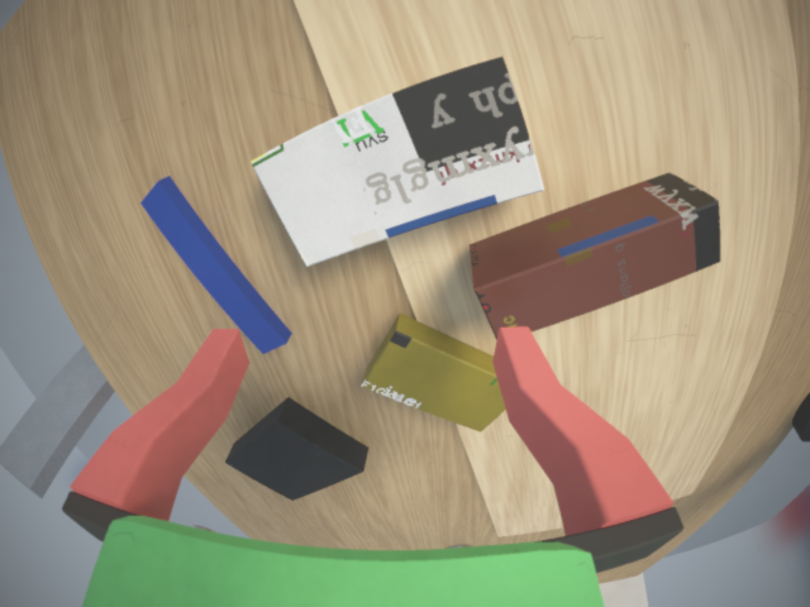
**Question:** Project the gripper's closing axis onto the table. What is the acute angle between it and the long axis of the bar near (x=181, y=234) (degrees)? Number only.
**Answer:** 59

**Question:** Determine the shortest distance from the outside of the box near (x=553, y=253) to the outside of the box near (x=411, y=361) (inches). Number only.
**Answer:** 1

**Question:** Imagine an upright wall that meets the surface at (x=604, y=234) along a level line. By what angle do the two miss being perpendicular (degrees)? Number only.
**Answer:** 89

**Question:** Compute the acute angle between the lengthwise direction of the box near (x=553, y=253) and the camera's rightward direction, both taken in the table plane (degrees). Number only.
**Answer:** 27

